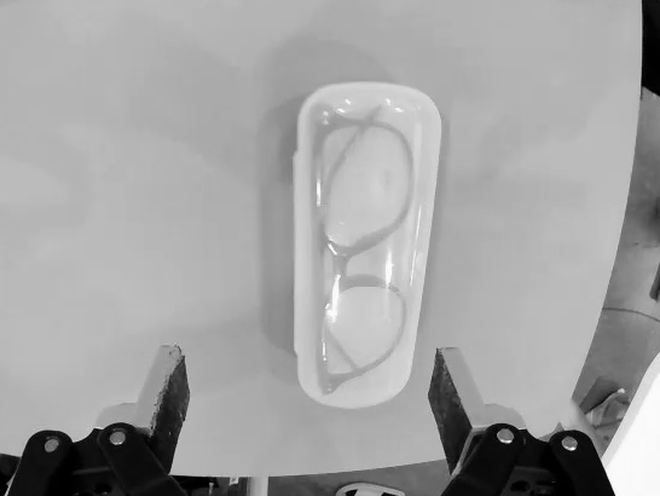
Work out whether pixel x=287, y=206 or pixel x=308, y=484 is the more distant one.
pixel x=308, y=484
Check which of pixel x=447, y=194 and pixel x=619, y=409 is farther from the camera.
pixel x=619, y=409
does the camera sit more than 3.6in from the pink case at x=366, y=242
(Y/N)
Y
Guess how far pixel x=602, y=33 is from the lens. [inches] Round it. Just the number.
7
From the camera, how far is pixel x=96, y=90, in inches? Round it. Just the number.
7
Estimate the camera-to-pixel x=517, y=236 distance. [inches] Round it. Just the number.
9
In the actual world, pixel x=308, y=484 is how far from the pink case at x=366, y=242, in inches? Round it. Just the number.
63
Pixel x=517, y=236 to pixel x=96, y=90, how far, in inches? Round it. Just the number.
9
